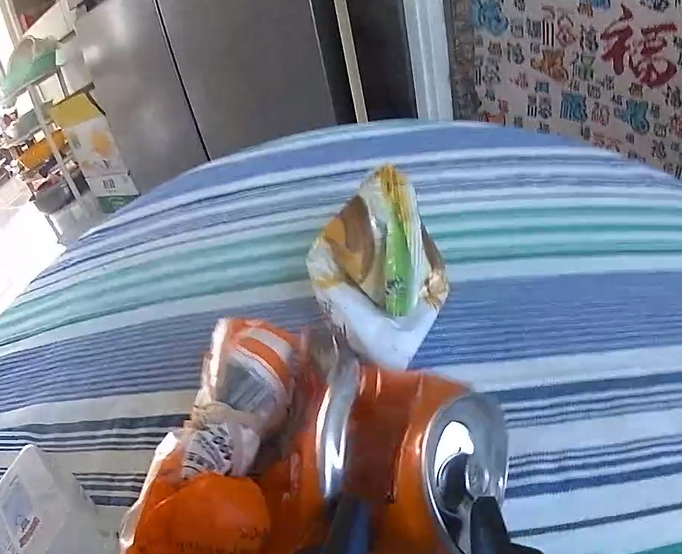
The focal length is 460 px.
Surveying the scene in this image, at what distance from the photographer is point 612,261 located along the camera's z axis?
216 mm

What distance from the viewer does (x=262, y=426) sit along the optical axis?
0.137m

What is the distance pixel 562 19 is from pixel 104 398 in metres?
0.724

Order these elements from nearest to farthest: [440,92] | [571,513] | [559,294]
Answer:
1. [571,513]
2. [559,294]
3. [440,92]

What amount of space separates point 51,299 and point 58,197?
6.237ft

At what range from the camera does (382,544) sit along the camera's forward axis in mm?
104

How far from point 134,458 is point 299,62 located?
0.787m

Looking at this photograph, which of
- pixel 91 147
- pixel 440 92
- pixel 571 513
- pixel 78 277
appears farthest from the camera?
pixel 91 147

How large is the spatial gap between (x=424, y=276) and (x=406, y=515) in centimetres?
10.9

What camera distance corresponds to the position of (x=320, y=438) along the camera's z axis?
0.117 meters

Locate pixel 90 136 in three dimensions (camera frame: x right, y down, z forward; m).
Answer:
(-0.925, -0.564, 1.468)

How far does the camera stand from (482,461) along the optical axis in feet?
0.377

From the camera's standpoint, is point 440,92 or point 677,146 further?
point 440,92

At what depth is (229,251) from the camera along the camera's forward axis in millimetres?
288

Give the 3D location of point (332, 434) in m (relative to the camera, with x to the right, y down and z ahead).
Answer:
(-0.003, 0.042, 0.118)

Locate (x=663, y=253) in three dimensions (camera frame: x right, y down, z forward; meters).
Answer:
(0.178, -0.023, 0.214)

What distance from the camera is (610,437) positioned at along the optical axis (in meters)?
0.143

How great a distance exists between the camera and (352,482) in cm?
11.4

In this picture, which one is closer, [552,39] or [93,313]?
[93,313]

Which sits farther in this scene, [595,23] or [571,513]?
[595,23]

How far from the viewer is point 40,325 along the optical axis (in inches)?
11.48

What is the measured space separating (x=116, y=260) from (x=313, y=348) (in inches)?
9.30

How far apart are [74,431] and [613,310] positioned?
0.280 m
